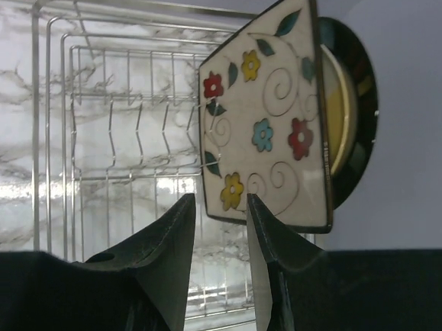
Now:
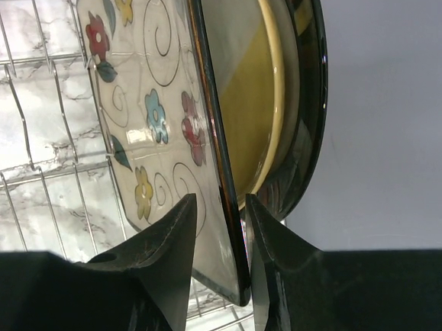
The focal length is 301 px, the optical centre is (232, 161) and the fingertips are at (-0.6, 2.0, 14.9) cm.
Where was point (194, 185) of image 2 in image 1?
[291, 174]
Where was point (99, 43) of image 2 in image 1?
[213, 91]
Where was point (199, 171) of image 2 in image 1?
[299, 164]
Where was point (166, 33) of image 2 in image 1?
[287, 87]
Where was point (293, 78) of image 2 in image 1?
[353, 122]
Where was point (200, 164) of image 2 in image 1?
[302, 160]
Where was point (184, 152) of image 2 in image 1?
[286, 154]
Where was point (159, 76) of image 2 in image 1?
[273, 110]
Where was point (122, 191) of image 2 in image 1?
[208, 193]
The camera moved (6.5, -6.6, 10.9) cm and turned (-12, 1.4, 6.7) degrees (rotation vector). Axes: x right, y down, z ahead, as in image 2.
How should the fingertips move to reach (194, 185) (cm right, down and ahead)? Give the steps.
Same point in image 1: (291, 174)
Lens distortion: small
Corrected for the turn = (291, 174) rotated by (12, -1.4, -6.7) degrees = (282, 104)
Parallax in x = 282 - 194 = 88 px
Pixels from centre = 282 - 232 = 50 px
Depth = (focal length × move right - pixels from centre × move ahead) / parallax = (301 × 6.5 - 50 × 10.9) / 88 = (1956.5 - 545) / 88 = 1411.5 / 88 = 16.0 cm
Right of the camera = (x - centre x) × depth / focal length = (194 - 232) × 16.0 / 301 = -2.0 cm
Down from the camera = (y - centre y) × depth / focal length = (185 - 161) × 16.0 / 301 = 1.3 cm
Offset = (right, down, depth) - fingertips = (-2.0, 1.3, 16.0) - (-0.6, 2.0, 14.9) = (-1.4, -0.7, 1.1) cm
Is that point where the fingertips would close? maybe
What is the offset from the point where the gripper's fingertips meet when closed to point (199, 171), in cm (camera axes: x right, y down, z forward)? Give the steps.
Same point in image 1: (299, 164)
Lens distortion: small
Corrected for the turn = (299, 164) rotated by (12, -1.4, -6.7) degrees = (289, 93)
Parallax in x = 289 - 199 = 90 px
Pixels from centre = 289 - 232 = 57 px
Depth = (focal length × move right - pixels from centre × move ahead) / parallax = (301 × 6.5 - 57 × 10.9) / 90 = (1956.5 - 621.3) / 90 = 1335.2 / 90 = 14.8 cm
Right of the camera = (x - centre x) × depth / focal length = (199 - 232) × 14.8 / 301 = -1.6 cm
Down from the camera = (y - centre y) × depth / focal length = (171 - 161) × 14.8 / 301 = 0.5 cm
Offset = (right, down, depth) - fingertips = (-1.6, 0.5, 14.8) - (-0.6, 2.0, 14.9) = (-1.0, -1.5, -0.1) cm
Is that point where the fingertips would close? maybe
